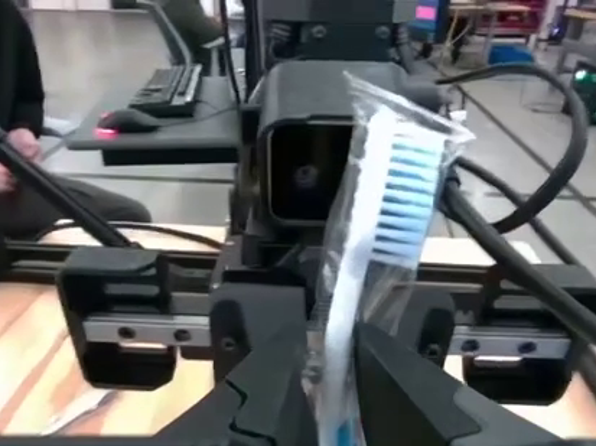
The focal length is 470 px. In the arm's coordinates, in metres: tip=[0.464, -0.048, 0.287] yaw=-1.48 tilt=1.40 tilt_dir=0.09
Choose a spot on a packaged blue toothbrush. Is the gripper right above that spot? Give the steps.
Packaged blue toothbrush: pixel (377, 246)
Where the gripper would land: (328, 340)
Error right in the image ≈ 0.011 m
Error up in the image ≈ 0.014 m
Image right, in the arm's axes = (cos(yaw), sin(yaw)) = (cos(-1.48), sin(-1.48)) = (0.091, -0.996)
Image up, in the arm's axes = (-sin(yaw), cos(yaw)) = (0.996, 0.091)
Move = error right × image right + error up × image up = 0.011 × (0.091, -0.996) + 0.014 × (0.996, 0.091) = (0.015, -0.010) m
Goal = tip + move = (0.464, -0.048) + (0.015, -0.010) = (0.479, -0.058) m
Distance to move = √(0.015² + (-0.010)²) = 0.018 m
Lined up (within 0.02 m)? 0.018 < 0.02, so yes
